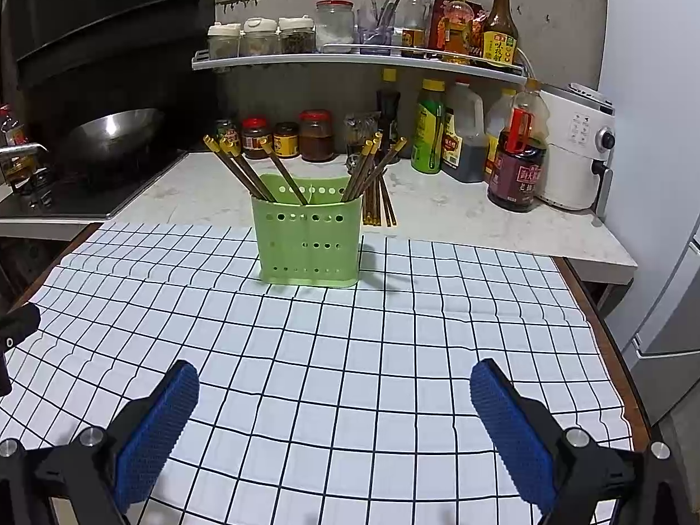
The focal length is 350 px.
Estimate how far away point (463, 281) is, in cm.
49.0
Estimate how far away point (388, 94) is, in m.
0.77
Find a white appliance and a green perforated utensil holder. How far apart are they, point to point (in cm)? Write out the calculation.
White appliance: at (581, 117), depth ≈ 56.0 cm
Green perforated utensil holder: at (308, 245), depth ≈ 44.2 cm
Gap in the image plane ≈ 65.6 cm
Depth gap = 56.0 - 44.2 = 11.8 cm
Straight-line distance = sqrt(gap in the image plane^2 + depth gap^2) = sqrt(65.6^2 + 11.8^2) = 66.7 cm
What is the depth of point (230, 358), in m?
0.38
